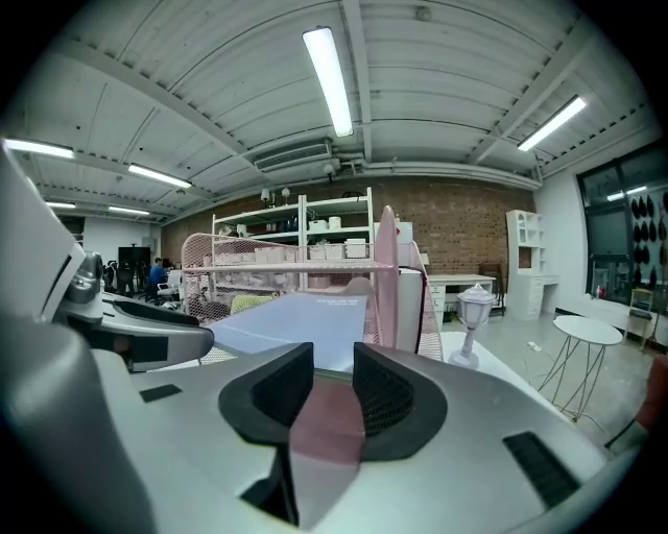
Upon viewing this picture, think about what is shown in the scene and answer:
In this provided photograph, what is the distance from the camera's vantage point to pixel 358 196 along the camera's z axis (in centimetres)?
204.8

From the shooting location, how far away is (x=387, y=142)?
2.031 m

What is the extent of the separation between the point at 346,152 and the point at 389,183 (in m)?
0.923

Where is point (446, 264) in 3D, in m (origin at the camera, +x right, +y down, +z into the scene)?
(1.946, -0.025, 2.338)

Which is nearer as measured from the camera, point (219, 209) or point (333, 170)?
point (333, 170)

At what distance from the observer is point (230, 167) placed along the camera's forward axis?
8.088 feet

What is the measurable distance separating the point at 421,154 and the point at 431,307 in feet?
10.442

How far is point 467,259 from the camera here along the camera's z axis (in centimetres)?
223.3

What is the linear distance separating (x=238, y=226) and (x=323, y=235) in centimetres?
154.2

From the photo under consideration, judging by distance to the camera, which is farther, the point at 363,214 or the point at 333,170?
the point at 363,214

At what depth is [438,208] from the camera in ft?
7.632

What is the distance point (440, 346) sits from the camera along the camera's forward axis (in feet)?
0.605

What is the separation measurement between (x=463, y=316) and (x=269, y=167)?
9.701ft

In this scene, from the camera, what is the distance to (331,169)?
2188 millimetres

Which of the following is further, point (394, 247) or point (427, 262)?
point (427, 262)

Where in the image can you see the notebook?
[292,319]

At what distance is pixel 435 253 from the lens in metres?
2.378

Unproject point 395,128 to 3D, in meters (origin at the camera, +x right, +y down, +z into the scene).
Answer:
(0.894, -1.938, 1.718)
